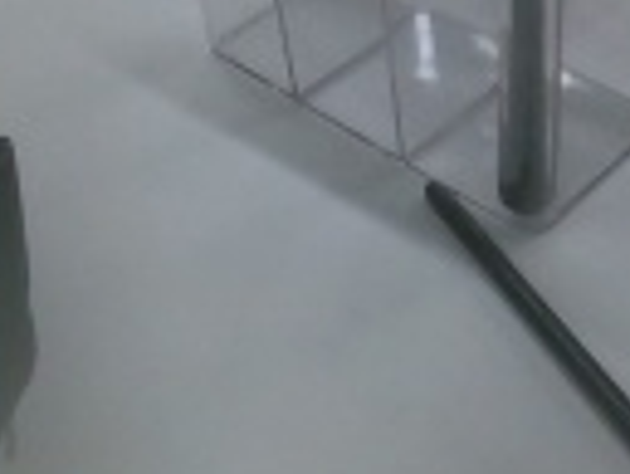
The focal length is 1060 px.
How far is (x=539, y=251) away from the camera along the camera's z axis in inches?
9.67

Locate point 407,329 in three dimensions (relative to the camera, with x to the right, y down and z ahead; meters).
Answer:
(0.021, 0.020, 0.236)

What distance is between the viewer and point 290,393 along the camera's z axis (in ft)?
0.75

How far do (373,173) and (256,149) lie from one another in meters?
0.04

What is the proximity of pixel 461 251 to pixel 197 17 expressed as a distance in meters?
0.13

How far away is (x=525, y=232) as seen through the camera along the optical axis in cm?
25.1

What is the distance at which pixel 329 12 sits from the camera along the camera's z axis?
0.837 feet

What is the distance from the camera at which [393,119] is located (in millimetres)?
262

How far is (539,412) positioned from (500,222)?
0.05 m

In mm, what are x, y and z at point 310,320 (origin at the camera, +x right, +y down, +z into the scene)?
(0, 18, 243)

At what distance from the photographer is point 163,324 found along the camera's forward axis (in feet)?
0.82

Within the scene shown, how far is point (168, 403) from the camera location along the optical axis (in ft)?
0.76

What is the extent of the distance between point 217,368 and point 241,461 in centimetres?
2.4

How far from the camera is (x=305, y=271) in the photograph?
0.831ft

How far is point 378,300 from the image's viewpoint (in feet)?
0.80

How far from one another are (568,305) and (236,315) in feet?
0.24

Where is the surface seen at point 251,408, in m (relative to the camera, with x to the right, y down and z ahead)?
(-0.012, 0.035, 0.229)
